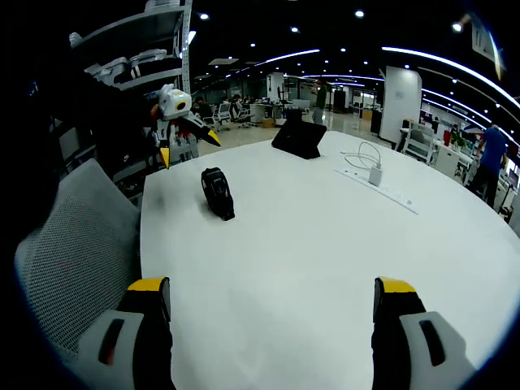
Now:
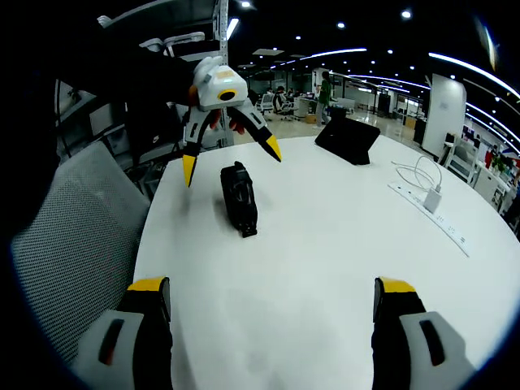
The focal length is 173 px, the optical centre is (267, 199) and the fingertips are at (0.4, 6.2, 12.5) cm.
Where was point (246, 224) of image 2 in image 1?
[226, 210]
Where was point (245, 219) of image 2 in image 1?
[225, 207]
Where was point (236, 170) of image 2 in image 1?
[213, 171]
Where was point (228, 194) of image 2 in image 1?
[209, 189]
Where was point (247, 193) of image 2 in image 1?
[224, 187]
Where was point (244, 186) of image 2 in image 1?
[221, 181]
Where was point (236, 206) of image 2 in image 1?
[217, 198]
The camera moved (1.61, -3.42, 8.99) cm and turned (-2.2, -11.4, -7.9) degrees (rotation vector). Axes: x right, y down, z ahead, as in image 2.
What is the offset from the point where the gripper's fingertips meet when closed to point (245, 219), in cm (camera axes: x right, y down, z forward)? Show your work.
Match in image 1: (225, 207)
Lens distortion: small
With the camera's turn undone = (225, 207) rotated by (2.2, 11.4, 7.9) degrees = (260, 197)
Parallax in y = 197 - 219 = -22 px
Pixels from centre = 197 - 199 = -2 px
Depth = (focal length · move down - pixels from centre · move ahead) / parallax = (173 · (-3.42) - (-2) · 8.99) / (-22) = (-591.66 - (-17.98)) / (-22) = -573.68 / (-22) = 26.1 cm
Right of the camera = (x - centre x) · depth / focal length = (245 - 267) · 26.1 / 173 = -3.3 cm
Down from the camera = (y - centre y) · depth / focal length = (219 - 199) · 26.1 / 173 = 3.0 cm
From the fingertips = (right, down, depth) - fingertips = (-3.3, 3.0, 26.1) - (0.4, 6.2, 12.5) = (-3.7, -3.2, 13.6) cm
Between the fingers? no
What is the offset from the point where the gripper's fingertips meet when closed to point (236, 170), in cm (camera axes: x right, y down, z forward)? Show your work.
Match in image 1: (213, 171)
Lens distortion: too large to triangulate
Depth ≈ 25.9 cm
Right of the camera ≈ -4.8 cm
Down from the camera ≈ -4.5 cm
From the fingertips = (right, down, depth) - fingertips = (-4.8, -4.5, 25.9) - (0.4, 6.2, 12.5) = (-5.2, -10.7, 13.4) cm
Between the fingers? no
